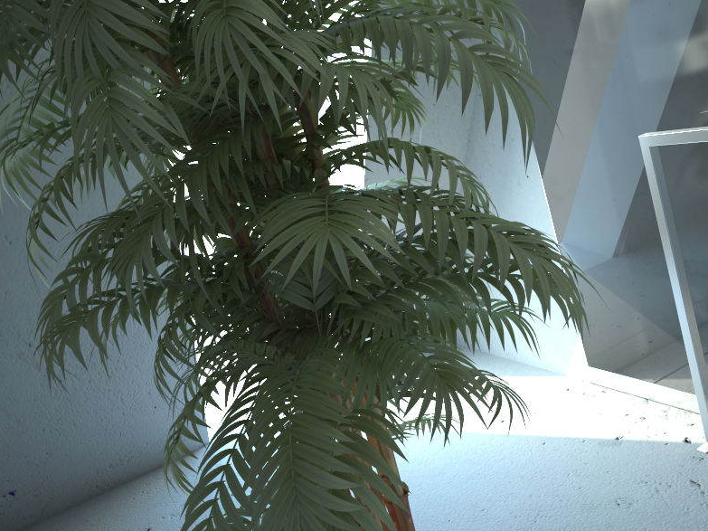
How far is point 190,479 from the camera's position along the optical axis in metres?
2.94

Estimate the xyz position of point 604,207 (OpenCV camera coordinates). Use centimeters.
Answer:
(75, -17, 237)

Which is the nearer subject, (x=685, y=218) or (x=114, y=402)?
(x=685, y=218)

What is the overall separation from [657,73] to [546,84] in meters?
0.43

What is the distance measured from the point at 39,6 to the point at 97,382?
184 cm

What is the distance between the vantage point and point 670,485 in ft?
6.66

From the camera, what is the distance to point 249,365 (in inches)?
50.1

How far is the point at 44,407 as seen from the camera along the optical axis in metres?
2.62

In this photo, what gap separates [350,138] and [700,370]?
1.32 m

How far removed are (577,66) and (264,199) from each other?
4.44 ft

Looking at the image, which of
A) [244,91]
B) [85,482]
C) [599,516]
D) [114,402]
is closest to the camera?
[244,91]

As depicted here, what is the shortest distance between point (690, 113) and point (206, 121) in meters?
1.34

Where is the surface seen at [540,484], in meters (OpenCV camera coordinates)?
(0.51, 0.60, 2.22)

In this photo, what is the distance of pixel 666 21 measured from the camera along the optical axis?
194cm

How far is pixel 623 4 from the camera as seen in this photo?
6.69 feet

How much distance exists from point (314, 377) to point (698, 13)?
139cm

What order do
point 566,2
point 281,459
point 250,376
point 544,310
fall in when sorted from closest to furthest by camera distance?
point 281,459, point 544,310, point 250,376, point 566,2

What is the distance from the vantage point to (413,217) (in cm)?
106

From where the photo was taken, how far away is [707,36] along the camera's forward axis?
6.08ft

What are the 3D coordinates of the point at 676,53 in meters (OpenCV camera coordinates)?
(0.80, -0.53, 1.95)

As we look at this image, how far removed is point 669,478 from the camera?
6.76 feet

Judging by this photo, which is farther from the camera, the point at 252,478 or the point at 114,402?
the point at 114,402

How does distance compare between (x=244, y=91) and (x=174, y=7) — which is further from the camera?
(x=174, y=7)
